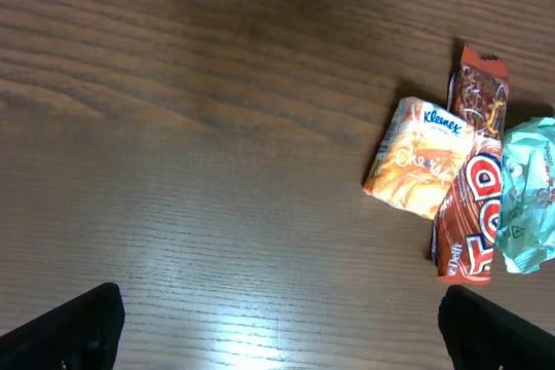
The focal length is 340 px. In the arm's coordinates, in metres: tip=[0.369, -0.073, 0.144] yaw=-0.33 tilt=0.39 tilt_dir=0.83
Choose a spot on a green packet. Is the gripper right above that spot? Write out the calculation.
Green packet: at (537, 154)
Where the gripper would land: (245, 210)
Offset right in the image: about 0.205 m
Offset up in the image: about 0.043 m
Image right, in the arm's axes = (cos(yaw), sin(yaw)) = (cos(-0.33), sin(-0.33)) = (0.946, -0.324)
Image up, in the arm's axes = (-sin(yaw), cos(yaw)) = (0.324, 0.946)
Move = offset right * image right + offset up * image up = 0.205 * (0.946, -0.324) + 0.043 * (0.324, 0.946) = (0.208, -0.026) m
Goal = tip + move = (0.369, -0.073) + (0.208, -0.026) = (0.577, -0.099) m
Length of the move = sqrt(0.208^2 + (-0.026)^2) = 0.210 m
Lined up (within 0.02 m)? 0.210 >= 0.02, so no
